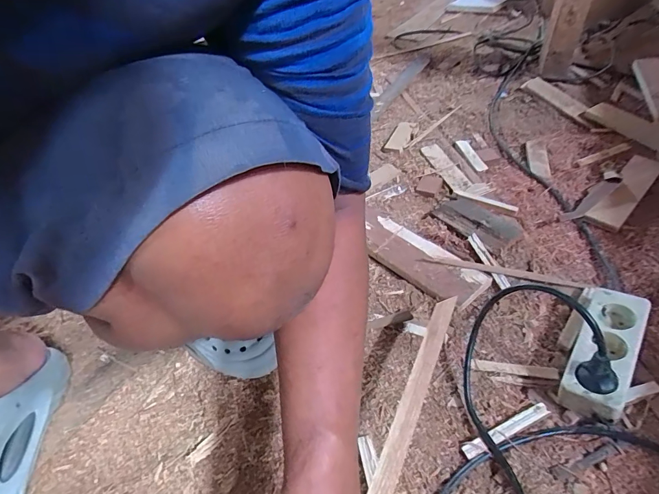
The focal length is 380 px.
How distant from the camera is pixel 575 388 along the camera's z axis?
404 mm

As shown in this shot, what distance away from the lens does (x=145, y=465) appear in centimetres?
43.2

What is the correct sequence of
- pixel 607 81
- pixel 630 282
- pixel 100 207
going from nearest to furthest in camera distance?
pixel 100 207, pixel 630 282, pixel 607 81

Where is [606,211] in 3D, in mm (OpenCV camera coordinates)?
(463, -60, 641)

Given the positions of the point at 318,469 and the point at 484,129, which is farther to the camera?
the point at 484,129

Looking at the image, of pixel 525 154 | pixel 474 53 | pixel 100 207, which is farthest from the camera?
pixel 474 53

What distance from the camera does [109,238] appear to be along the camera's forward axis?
14.5cm

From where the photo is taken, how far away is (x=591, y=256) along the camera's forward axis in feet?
1.885

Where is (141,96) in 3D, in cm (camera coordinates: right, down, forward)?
(-7.5, -6.0, 15.2)

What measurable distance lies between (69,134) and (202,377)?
404mm

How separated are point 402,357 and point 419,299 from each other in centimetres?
9.4

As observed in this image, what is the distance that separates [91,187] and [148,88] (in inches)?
1.82

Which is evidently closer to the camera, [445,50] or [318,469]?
[318,469]

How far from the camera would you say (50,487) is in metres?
0.426

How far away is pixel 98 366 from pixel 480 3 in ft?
5.527

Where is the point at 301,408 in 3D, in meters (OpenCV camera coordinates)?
(-0.020, 0.116, 0.274)

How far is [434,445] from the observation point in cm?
42.1

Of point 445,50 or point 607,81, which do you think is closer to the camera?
point 607,81

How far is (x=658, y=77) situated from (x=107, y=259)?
3.801 ft

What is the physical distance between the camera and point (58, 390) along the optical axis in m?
0.493

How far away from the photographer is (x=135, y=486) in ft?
1.364

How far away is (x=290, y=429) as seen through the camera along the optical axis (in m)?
0.271

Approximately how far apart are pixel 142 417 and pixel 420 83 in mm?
1042
